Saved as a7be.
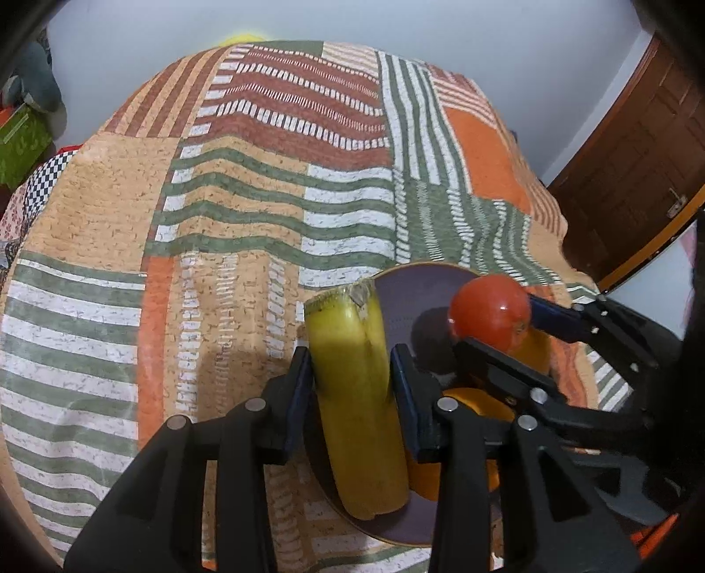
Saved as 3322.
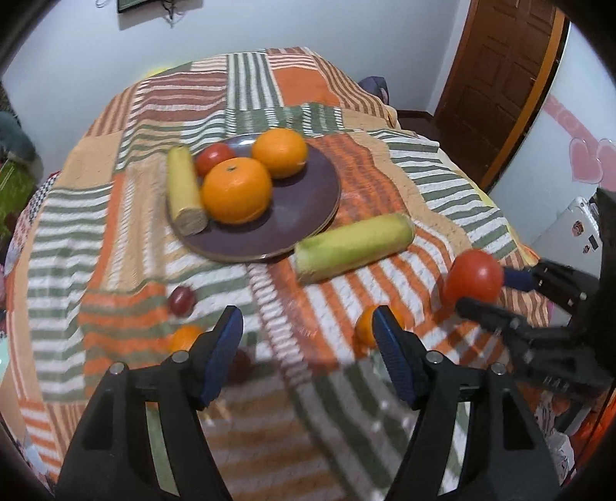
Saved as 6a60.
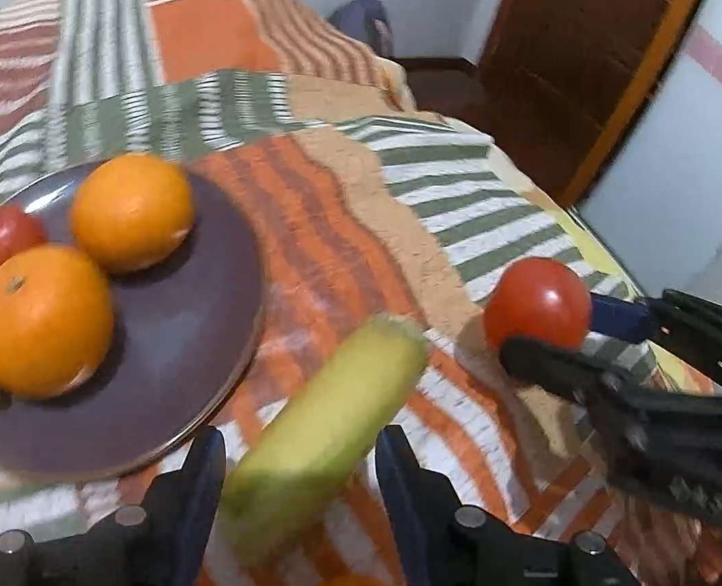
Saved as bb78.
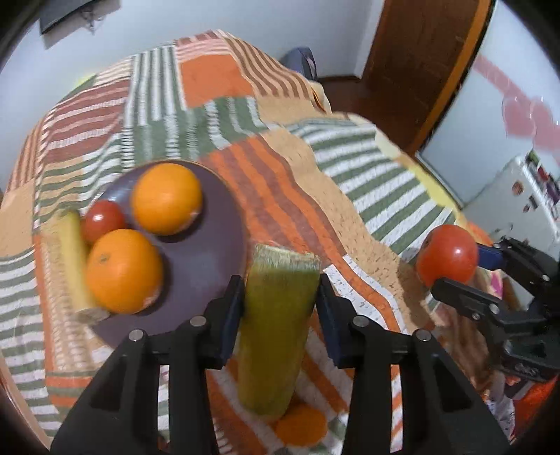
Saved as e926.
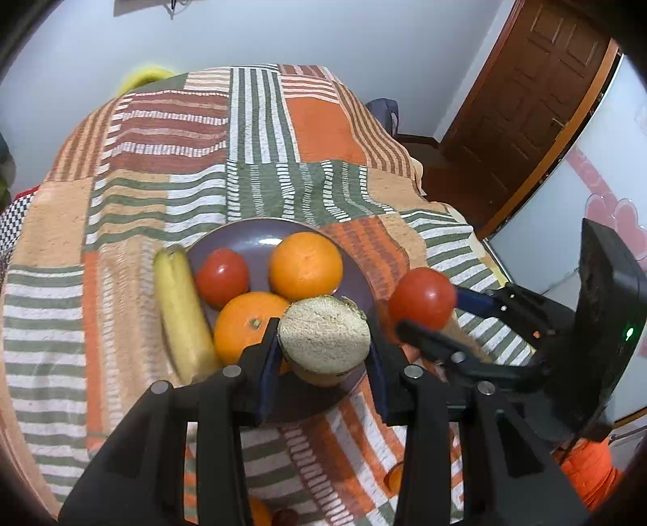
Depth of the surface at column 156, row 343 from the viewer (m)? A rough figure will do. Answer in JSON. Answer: {"result_m": 0.16}
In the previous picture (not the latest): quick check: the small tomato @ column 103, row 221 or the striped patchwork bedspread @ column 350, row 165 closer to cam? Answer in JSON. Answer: {"result": "small tomato"}
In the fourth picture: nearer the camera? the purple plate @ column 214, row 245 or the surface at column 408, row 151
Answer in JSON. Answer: {"result": "purple plate @ column 214, row 245"}
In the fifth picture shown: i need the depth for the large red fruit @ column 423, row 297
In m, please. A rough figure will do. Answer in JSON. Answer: {"result_m": 0.15}
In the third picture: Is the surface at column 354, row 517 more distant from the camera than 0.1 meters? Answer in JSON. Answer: {"result": true}
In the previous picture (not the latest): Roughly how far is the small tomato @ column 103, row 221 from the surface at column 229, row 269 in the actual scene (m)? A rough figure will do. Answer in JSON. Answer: {"result_m": 0.12}
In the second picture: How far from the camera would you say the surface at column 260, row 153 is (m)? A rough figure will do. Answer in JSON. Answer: {"result_m": 0.23}
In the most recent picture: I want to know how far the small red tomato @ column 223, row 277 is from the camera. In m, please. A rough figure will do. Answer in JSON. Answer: {"result_m": 0.18}
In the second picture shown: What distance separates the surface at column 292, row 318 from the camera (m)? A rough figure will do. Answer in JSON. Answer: {"result_m": 0.17}
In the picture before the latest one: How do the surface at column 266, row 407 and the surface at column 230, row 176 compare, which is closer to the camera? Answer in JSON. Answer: {"result": "surface at column 266, row 407"}
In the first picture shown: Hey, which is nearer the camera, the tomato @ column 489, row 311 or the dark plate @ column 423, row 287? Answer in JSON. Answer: {"result": "tomato"}
